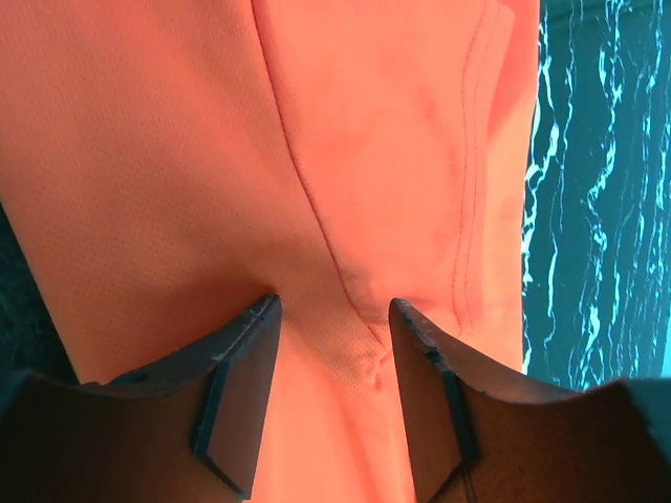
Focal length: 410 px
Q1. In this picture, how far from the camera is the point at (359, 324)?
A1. 6.5 inches

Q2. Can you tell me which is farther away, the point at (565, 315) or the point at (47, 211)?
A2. the point at (565, 315)

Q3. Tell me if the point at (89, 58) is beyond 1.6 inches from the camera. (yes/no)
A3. yes

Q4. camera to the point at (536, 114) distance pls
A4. 10.0 inches

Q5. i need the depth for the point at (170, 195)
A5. 4.6 inches

